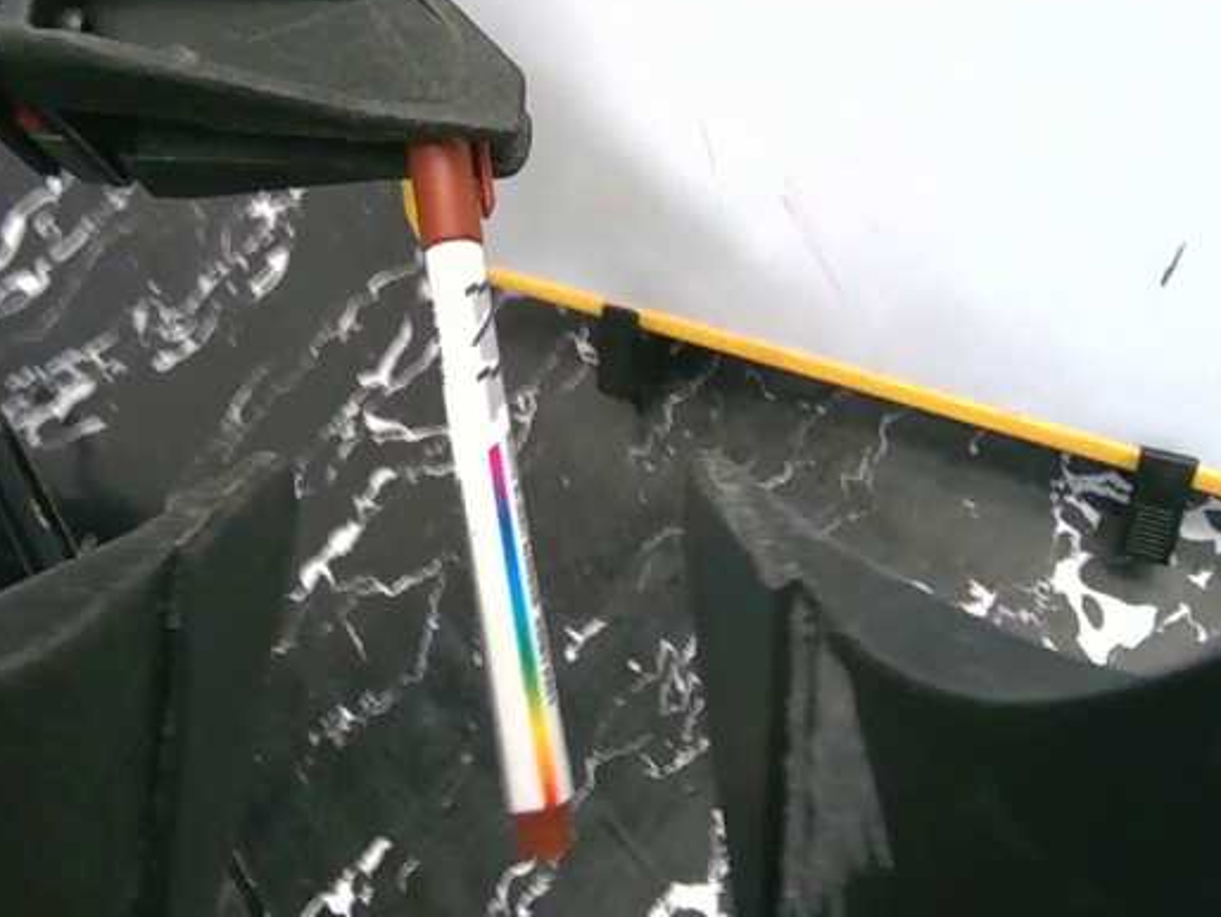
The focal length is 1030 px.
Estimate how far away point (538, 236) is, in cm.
35.2
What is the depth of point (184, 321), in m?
0.463
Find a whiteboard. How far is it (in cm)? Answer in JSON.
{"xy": [979, 43], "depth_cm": 24.8}
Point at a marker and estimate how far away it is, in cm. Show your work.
Location: (450, 162)
Endpoints: (447, 144), (540, 858)
Span in pixels = √((540 − 447)² + (858 − 144)²) = 720 px
Real span ≈ 11.5 cm
Depth = focal length × real span / span in pixels = 1030 × 11.5 / 720 = 16.5 cm
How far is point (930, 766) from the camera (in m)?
0.072
